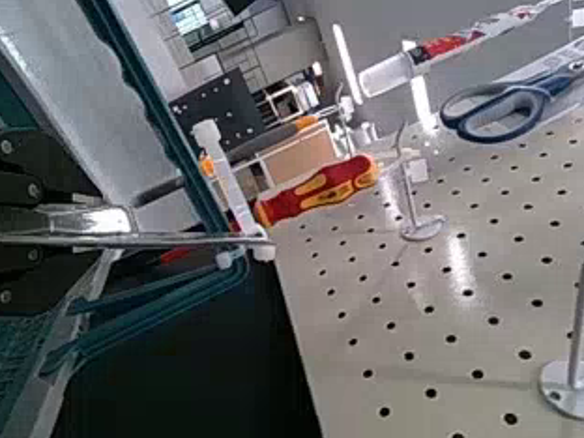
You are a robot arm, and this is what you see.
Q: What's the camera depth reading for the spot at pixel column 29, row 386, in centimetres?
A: 19.9 centimetres.
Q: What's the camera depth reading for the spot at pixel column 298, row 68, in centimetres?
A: 654.8 centimetres.
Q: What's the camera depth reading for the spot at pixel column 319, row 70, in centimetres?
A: 673.5 centimetres.
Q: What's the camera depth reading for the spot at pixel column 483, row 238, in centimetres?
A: 32.8 centimetres.
